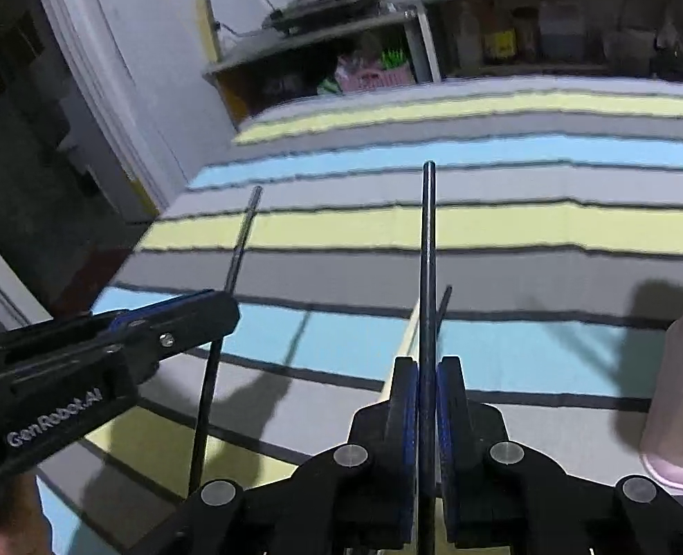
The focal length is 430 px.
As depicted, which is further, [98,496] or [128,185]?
[128,185]

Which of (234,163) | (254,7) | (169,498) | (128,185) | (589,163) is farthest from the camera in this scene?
(128,185)

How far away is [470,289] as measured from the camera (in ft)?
0.82

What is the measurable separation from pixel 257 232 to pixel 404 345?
195mm

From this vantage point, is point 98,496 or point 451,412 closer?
point 451,412

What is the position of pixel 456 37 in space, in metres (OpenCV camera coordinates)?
(0.349, -0.791, 1.207)

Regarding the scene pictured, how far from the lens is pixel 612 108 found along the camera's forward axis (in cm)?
33.9

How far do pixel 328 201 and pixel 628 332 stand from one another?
266mm

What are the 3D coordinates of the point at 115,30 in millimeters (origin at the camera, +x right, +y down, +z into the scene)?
(-692, -683, 955)

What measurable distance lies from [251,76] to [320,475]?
5.086 ft

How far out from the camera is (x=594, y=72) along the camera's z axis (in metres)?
1.08

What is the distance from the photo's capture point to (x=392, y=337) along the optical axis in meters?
0.25

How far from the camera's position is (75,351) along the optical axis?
110 millimetres

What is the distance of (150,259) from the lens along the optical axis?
16.46 inches

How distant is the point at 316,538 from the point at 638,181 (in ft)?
1.06

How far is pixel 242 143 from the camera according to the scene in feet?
1.81

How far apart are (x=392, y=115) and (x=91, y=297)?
191.5 centimetres

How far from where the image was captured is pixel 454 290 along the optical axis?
10.03 inches

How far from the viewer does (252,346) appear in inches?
11.21

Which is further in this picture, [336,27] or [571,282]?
[336,27]

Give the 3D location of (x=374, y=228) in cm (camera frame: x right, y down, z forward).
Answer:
(2.5, -3.7, 32.4)

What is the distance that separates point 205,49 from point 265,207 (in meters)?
1.15

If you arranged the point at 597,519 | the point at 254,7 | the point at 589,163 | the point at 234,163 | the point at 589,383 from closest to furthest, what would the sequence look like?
the point at 597,519, the point at 589,383, the point at 589,163, the point at 234,163, the point at 254,7
